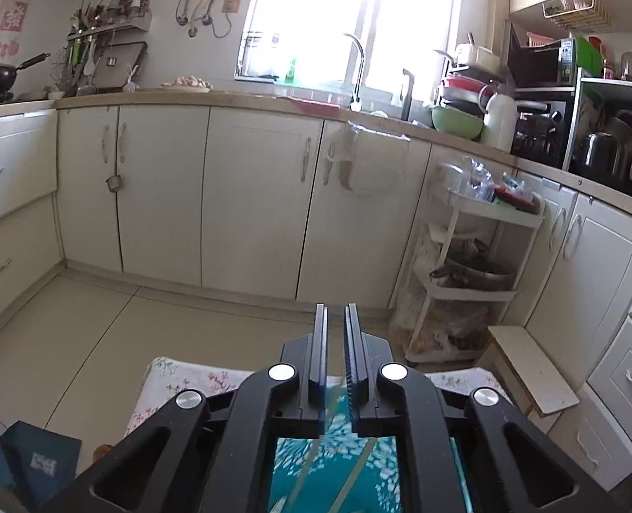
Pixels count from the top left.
- For this image, determine the depth of point column 461, row 37. Use m. Just the number.
= 1.169
- Looking at this photo, what's the depth of point column 471, row 309? Use m. Just the number.
= 1.004
- Depth to point column 168, row 43, please. Use m. Just the number.
= 1.132
- Which is nearer to us in this shot, point column 508, row 134 or point column 235, row 86?
= point column 508, row 134
- Depth of point column 402, row 216 from the viewer? Use m. Just the number.
= 1.018
- For the log: distance between point column 471, row 309 and point column 508, row 134? Use m. Just the number.
= 0.719
